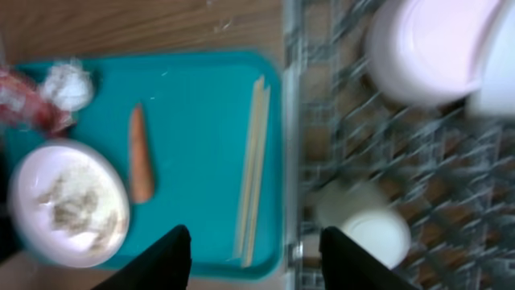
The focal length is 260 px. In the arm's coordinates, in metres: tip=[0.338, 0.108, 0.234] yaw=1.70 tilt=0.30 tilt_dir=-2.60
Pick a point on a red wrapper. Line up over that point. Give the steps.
Red wrapper: pixel (26, 109)
Going straight down, the gripper lands at: (279, 144)
Error right in the picture ≈ -0.355 m
Error up in the picture ≈ 0.040 m
Picture right, in the arm's axes = (cos(yaw), sin(yaw)) = (cos(1.70), sin(1.70)) = (-0.129, 0.992)
Picture up, in the arm's axes = (-sin(yaw), cos(yaw)) = (-0.992, -0.129)
Move = error right × picture right + error up × picture up = -0.355 × (-0.129, 0.992) + 0.040 × (-0.992, -0.129) = (0.006, -0.357) m
Goal = tip + move = (0.338, 0.108) + (0.006, -0.357) = (0.344, -0.249) m
Distance to move = √(0.006² + (-0.357)²) = 0.357 m
Lined up to begin with (within 0.02 m)? 0.357 ≥ 0.02, so no
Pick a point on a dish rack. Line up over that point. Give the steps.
Dish rack: pixel (435, 156)
Going straight down, the gripper lands at: (279, 144)
Error right in the picture ≈ 0.176 m
Error up in the picture ≈ -0.010 m
Picture right, in the arm's axes = (cos(yaw), sin(yaw)) = (cos(1.70), sin(1.70)) = (-0.129, 0.992)
Picture up, in the arm's axes = (-sin(yaw), cos(yaw)) = (-0.992, -0.129)
Move = error right × picture right + error up × picture up = 0.176 × (-0.129, 0.992) + (-0.010) × (-0.992, -0.129) = (-0.013, 0.176) m
Goal = tip + move = (0.338, 0.108) + (-0.013, 0.176) = (0.325, 0.284) m
Distance to move = √((-0.013)² + 0.176²) = 0.176 m
Lined up to begin with (within 0.02 m)? 0.176 ≥ 0.02, so no
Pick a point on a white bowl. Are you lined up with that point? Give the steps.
White bowl: pixel (61, 248)
Going straight down, the gripper lands at: (279, 144)
Error right in the picture ≈ -0.335 m
Error up in the picture ≈ -0.174 m
Picture right, in the arm's axes = (cos(yaw), sin(yaw)) = (cos(1.70), sin(1.70)) = (-0.129, 0.992)
Picture up, in the arm's axes = (-sin(yaw), cos(yaw)) = (-0.992, -0.129)
Move = error right × picture right + error up × picture up = -0.335 × (-0.129, 0.992) + (-0.174) × (-0.992, -0.129) = (0.216, -0.310) m
Goal = tip + move = (0.338, 0.108) + (0.216, -0.310) = (0.554, -0.202) m
Distance to move = √(0.216² + (-0.310)²) = 0.378 m
Lined up (within 0.02 m)? 0.378 ≥ 0.02, so no
